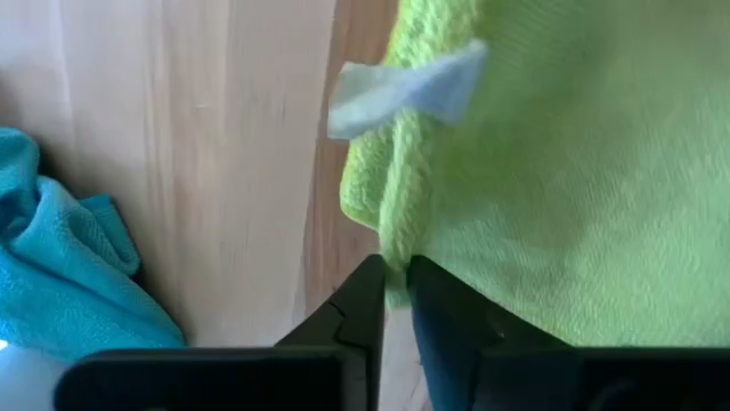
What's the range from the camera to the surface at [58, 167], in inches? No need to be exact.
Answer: 8
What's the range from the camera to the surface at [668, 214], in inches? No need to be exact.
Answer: 4
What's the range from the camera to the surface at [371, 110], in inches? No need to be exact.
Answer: 4
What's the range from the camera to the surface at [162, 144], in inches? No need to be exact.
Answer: 7
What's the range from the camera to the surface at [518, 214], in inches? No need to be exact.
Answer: 5
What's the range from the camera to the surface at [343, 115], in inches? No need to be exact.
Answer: 5
